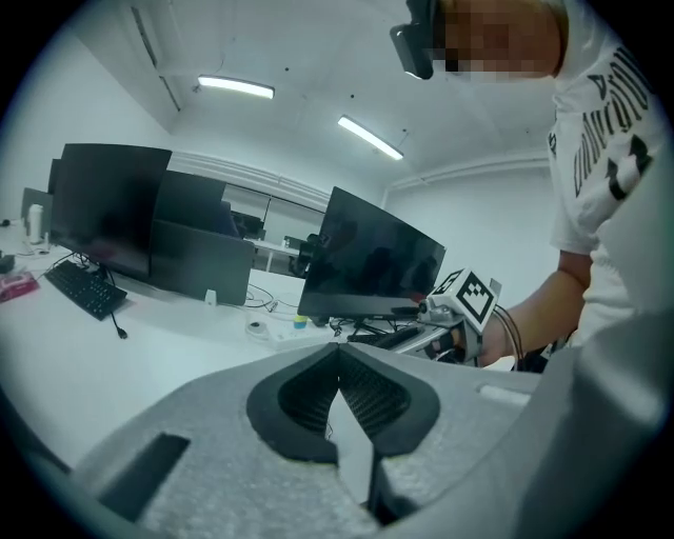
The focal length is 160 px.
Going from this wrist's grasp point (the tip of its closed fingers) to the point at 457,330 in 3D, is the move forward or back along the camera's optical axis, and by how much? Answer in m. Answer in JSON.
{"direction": "forward", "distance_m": 0.065}

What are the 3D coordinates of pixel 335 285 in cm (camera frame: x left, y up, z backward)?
(0.7, -5.3, -45.5)

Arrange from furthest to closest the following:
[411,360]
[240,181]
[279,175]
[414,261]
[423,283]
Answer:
[240,181], [279,175], [423,283], [414,261], [411,360]

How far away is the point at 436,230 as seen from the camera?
2614 millimetres

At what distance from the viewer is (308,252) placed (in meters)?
3.117

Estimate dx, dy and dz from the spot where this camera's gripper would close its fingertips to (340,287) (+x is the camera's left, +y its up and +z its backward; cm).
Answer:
(0.0, -0.7, -35.5)

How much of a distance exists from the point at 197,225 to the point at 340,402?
0.811 meters

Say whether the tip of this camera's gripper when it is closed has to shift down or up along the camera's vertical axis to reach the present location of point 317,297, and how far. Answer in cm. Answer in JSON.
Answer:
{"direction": "down", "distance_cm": 3.1}

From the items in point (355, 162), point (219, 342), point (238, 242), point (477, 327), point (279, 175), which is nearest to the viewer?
point (477, 327)

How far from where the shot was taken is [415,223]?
9.964 feet

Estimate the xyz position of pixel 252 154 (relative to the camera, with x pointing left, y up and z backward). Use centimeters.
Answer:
(170.7, 226.3, -255.4)

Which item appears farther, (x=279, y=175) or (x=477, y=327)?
(x=279, y=175)

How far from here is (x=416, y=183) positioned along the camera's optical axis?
293.5 cm

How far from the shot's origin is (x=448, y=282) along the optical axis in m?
0.223

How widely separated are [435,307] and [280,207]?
377.0cm

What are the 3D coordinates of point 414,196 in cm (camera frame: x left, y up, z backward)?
(-168.1, 156.6, -313.4)

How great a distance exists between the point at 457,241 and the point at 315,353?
297.2cm

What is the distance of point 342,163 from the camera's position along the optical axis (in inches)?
130.18

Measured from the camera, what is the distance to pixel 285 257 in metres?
3.502

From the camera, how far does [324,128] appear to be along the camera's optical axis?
2.552 meters

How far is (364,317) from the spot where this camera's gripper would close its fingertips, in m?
0.460

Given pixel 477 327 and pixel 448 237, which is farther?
pixel 448 237

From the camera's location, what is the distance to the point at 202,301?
1.566 feet

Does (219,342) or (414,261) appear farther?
(414,261)

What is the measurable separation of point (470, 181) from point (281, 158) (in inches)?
141.86

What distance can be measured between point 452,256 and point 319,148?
3431mm

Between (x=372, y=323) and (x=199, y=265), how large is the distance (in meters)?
0.748
